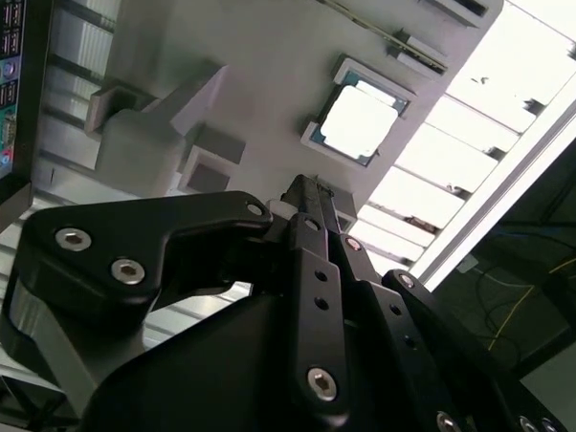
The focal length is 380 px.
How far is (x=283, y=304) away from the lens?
0.088 m

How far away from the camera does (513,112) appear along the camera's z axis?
27.6 centimetres

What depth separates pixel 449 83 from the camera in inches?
10.21

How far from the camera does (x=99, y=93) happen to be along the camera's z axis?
0.779 ft

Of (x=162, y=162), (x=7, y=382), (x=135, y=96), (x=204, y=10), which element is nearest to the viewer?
(x=162, y=162)

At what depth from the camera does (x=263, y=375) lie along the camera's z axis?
0.068m

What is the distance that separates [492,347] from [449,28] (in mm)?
1688

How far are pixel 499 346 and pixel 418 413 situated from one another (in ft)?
5.979

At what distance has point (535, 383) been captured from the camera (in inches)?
63.58

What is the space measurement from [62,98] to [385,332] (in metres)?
0.295

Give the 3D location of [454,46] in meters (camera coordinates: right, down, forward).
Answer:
(0.108, -0.111, 0.247)

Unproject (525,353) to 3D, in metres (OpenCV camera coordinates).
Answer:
(1.010, 0.584, 1.605)

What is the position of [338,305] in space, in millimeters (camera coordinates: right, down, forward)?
(11, 20, 86)

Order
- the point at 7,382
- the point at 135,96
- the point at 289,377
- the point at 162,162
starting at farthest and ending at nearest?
the point at 7,382
the point at 135,96
the point at 162,162
the point at 289,377

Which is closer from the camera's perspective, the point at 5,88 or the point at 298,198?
the point at 298,198

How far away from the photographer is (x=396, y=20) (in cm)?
24.0

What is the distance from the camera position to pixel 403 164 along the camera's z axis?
0.980 ft

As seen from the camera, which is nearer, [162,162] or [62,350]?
[62,350]

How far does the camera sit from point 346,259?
11.6 cm

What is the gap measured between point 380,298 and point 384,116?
0.190 metres

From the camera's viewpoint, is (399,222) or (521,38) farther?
(399,222)

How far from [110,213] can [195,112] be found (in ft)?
0.493

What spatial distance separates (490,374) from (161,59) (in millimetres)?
260
